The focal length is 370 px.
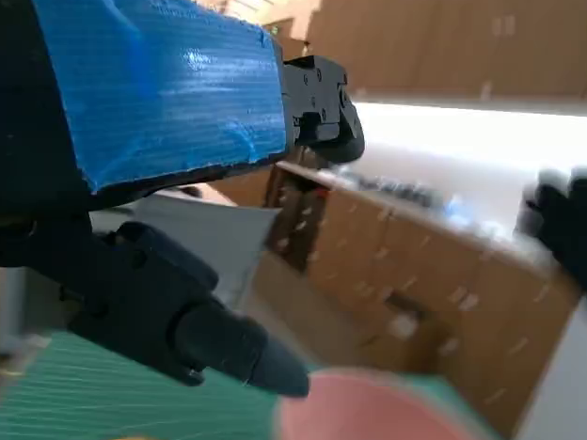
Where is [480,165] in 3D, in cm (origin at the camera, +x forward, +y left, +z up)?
(216.1, -109.5, 32.3)

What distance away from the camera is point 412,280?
2126mm

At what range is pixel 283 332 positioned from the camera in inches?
82.65

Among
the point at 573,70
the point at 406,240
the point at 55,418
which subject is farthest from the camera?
the point at 406,240

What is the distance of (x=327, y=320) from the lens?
96.48 inches

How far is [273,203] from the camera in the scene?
3641mm

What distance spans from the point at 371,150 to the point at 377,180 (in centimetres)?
26.8

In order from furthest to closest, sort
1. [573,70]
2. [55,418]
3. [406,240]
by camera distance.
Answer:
[406,240], [573,70], [55,418]

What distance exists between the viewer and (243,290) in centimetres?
127.8

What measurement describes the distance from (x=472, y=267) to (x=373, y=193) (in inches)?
36.47

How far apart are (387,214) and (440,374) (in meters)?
0.969

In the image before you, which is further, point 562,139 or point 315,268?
point 315,268

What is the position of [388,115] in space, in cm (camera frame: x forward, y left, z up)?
(274.0, -70.1, 77.7)

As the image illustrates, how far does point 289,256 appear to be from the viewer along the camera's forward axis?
10.803ft

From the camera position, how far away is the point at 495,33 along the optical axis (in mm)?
1896

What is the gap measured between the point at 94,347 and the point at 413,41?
98.36 inches

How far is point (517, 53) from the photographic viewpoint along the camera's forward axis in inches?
70.63

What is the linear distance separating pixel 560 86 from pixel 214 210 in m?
1.618

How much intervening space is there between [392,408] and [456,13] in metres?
2.344

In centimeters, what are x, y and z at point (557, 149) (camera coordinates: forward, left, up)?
(182.9, -131.4, 35.4)

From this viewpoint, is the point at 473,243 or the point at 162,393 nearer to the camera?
the point at 162,393

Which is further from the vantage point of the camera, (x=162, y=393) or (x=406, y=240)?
(x=406, y=240)

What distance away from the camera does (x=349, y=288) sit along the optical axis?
2.520m
